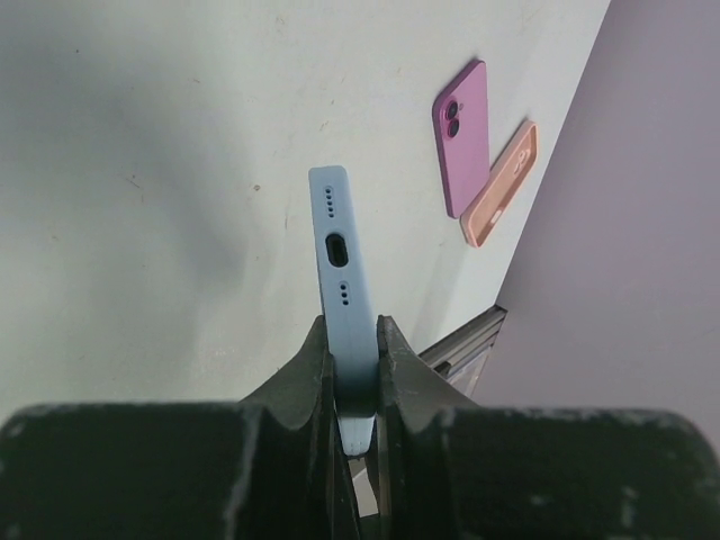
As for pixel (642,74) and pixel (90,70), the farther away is pixel (642,74).
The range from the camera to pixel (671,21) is 0.570 metres.
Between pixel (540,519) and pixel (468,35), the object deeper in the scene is pixel (468,35).
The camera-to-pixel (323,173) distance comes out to 0.131 metres.
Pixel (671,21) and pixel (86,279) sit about 0.726 metres from each other.
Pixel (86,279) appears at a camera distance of 0.196 metres.
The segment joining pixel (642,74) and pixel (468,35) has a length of 0.410 metres.
